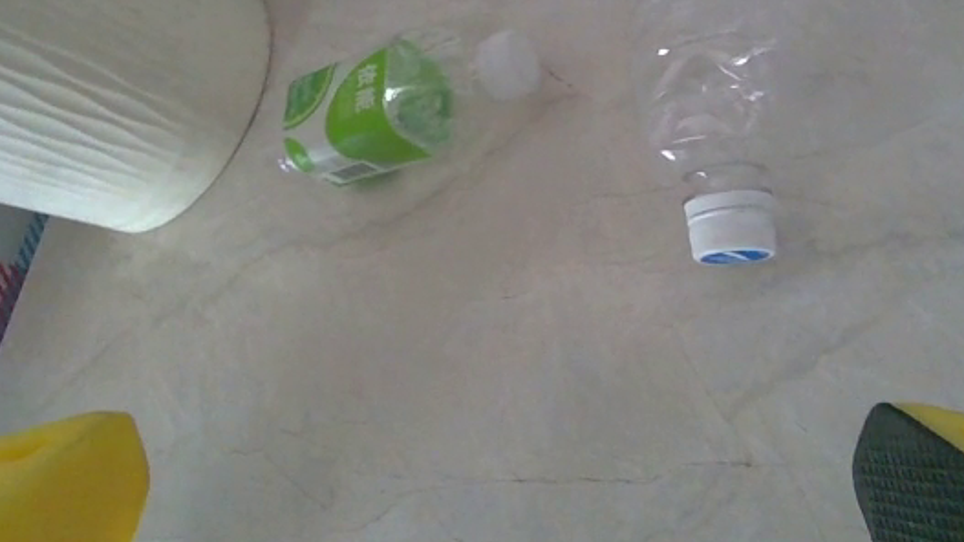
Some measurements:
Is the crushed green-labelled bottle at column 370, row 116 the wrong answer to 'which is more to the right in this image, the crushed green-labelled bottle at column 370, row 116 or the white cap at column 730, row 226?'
Yes
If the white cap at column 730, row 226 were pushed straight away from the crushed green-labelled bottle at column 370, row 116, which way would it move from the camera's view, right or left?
Right
